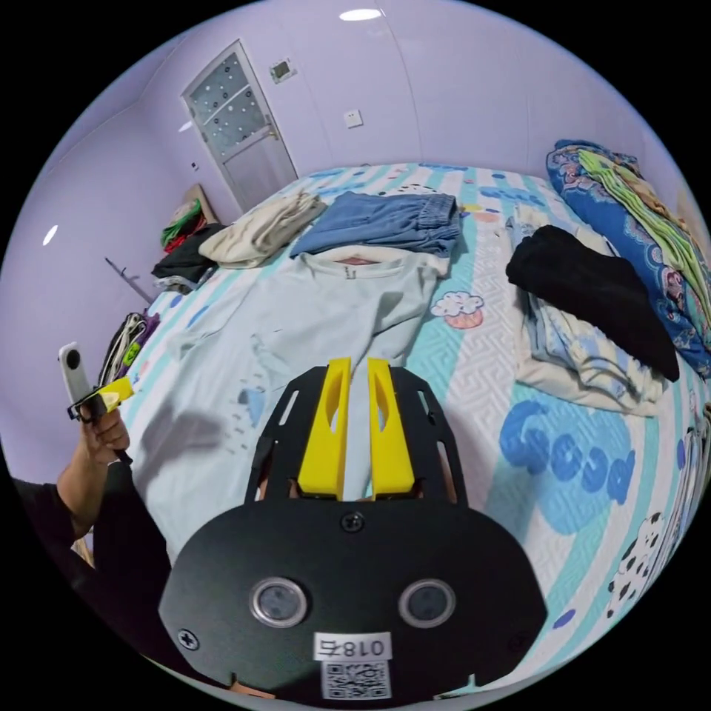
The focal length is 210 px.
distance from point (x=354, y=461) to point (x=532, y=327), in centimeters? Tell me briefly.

Close to 27.9 centimetres.

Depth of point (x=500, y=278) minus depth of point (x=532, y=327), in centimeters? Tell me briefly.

7.2 centimetres farther.

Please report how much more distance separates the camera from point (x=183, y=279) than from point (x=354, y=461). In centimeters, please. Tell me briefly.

by 31.5 centimetres

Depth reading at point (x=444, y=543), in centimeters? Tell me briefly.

About 3.9 centimetres.

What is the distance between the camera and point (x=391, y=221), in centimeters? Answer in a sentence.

Its depth is about 33.6 centimetres.

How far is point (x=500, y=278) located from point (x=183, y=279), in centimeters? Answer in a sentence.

My estimate is 87.3 centimetres.

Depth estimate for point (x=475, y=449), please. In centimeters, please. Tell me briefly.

Approximately 19.3 centimetres.

